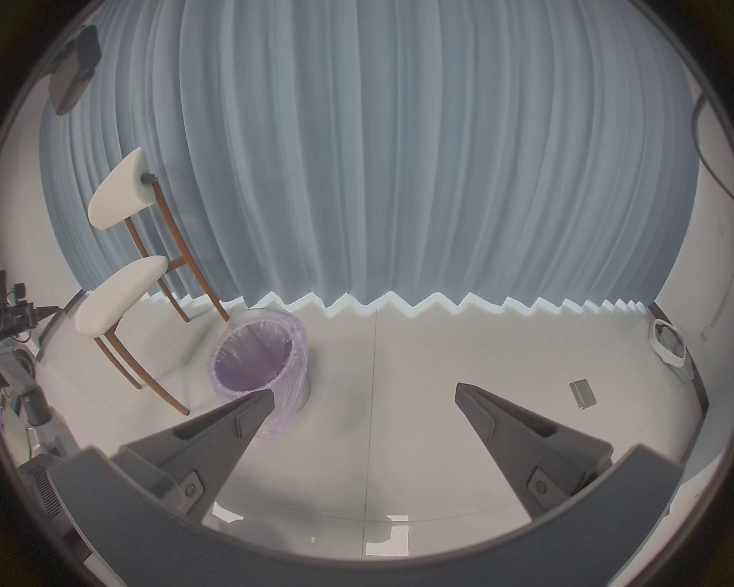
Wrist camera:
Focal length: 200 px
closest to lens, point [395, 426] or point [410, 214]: point [395, 426]
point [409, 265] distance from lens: 72.6 centimeters
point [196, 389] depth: 55.1 centimeters
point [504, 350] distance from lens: 64.6 centimeters
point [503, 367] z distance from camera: 59.4 centimeters
